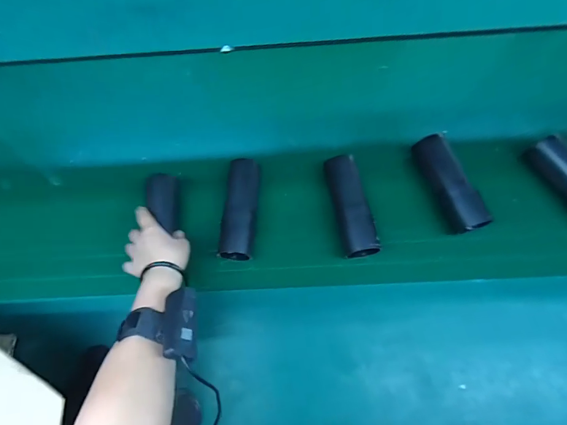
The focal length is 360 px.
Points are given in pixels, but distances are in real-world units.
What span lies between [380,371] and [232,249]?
277 millimetres

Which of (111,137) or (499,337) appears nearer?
(499,337)

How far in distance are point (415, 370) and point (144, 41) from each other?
1.001m

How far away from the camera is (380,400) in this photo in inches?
20.61

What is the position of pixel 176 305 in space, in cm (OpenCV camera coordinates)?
(-11.5, 9.8, 37.1)

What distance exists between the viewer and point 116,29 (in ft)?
3.025

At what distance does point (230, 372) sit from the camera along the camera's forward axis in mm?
525

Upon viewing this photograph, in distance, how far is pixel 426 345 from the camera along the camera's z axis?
1.799ft

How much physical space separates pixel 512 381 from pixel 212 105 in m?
0.898

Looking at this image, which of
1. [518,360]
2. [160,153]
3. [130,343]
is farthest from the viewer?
[160,153]

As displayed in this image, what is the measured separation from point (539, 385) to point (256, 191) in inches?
19.06

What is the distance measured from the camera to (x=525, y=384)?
546 mm

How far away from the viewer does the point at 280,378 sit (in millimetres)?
525

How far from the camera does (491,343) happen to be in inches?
22.06

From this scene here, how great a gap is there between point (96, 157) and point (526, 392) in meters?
0.938

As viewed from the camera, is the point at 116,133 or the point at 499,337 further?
the point at 116,133

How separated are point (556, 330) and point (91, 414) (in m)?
0.627

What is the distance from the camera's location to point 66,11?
836 mm

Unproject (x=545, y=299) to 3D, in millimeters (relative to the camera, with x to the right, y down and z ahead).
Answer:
(389, 131, 600)

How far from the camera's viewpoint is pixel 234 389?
1.680ft

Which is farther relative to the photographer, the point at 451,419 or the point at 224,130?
the point at 224,130

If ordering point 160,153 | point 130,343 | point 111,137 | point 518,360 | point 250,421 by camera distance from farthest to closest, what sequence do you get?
point 160,153 → point 111,137 → point 518,360 → point 250,421 → point 130,343

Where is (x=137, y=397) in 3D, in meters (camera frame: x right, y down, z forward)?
(-0.132, 0.165, 0.310)
